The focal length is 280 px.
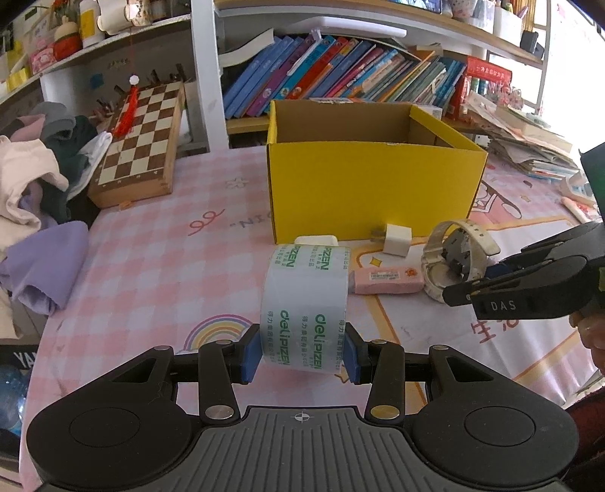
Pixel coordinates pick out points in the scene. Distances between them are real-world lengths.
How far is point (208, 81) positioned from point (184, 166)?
0.557 ft

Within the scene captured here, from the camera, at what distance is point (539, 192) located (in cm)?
44.7

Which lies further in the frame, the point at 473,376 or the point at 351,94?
the point at 351,94

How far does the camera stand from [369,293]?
0.823 ft

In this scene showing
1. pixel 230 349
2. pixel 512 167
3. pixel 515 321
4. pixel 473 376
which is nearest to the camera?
pixel 473 376

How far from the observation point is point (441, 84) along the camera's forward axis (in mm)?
581

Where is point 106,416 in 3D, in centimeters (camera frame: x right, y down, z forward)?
(-4.8, 3.8, 4.9)

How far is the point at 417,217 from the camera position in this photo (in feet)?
0.98

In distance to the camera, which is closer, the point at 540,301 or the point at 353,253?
the point at 540,301

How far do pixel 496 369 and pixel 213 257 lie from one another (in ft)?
0.96

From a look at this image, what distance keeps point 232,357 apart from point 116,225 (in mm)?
347

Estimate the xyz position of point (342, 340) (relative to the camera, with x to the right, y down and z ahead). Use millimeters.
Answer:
(18, 36, 125)

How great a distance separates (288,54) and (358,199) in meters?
0.44

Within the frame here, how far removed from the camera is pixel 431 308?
24.0 cm

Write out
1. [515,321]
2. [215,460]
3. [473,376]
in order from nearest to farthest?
[215,460] → [473,376] → [515,321]

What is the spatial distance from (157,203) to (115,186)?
0.08 metres

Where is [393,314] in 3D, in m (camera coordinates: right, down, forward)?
(0.079, 0.047, 0.235)

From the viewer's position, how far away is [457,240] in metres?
0.24

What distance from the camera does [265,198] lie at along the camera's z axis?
1.224 ft

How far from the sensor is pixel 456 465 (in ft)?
0.13

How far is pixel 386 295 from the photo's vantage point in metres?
0.25

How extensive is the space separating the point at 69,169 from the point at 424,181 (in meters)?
0.52
